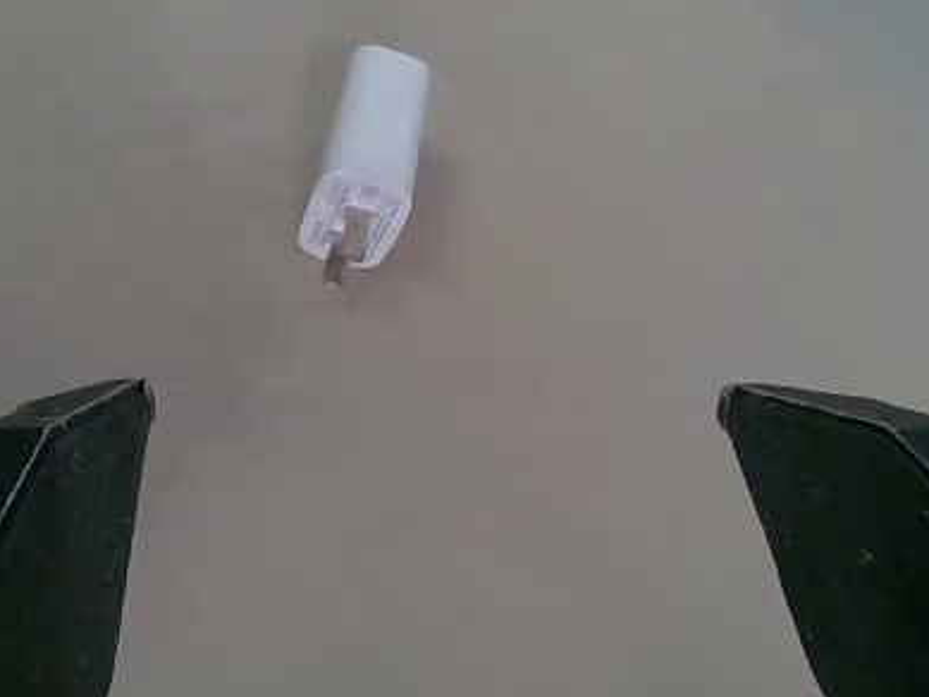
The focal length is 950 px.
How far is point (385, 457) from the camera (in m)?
0.237
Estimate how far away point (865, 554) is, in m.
0.078
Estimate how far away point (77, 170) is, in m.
0.251
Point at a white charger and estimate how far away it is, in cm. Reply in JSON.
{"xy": [361, 199], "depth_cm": 23.5}
